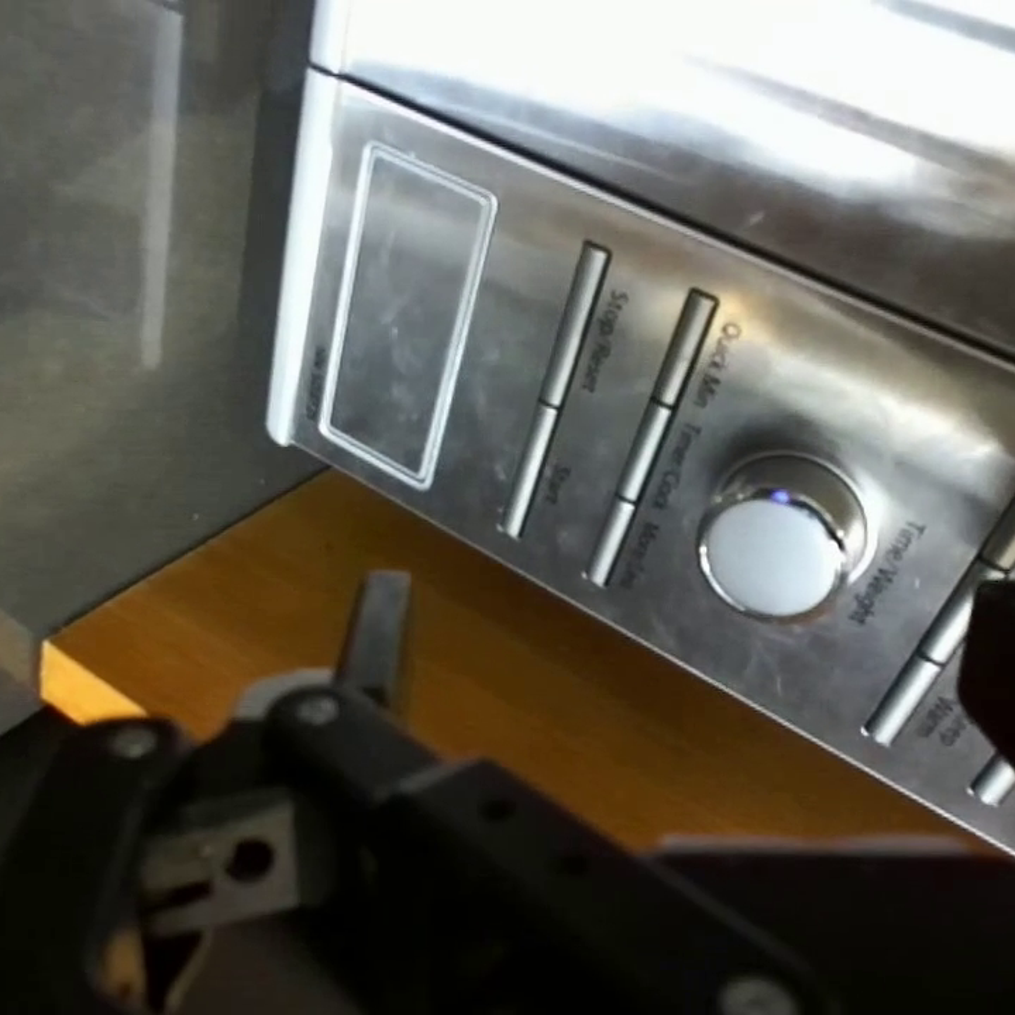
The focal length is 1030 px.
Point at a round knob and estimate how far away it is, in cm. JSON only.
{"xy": [780, 547], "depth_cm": 17.8}
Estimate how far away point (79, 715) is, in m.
0.251
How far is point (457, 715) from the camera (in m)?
0.260
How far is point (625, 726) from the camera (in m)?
0.271
